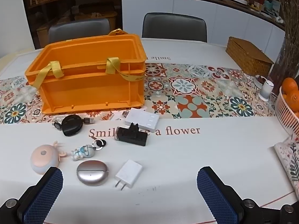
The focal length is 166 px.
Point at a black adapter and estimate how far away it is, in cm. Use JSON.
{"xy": [132, 135], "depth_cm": 35.4}
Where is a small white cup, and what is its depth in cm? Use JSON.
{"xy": [266, 91], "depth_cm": 44.6}
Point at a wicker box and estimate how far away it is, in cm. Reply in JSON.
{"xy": [249, 55], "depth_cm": 53.7}
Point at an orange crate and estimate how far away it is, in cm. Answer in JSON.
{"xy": [90, 76], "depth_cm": 35.1}
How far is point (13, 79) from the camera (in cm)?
59.9
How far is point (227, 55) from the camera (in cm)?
71.1
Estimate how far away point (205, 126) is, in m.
0.40
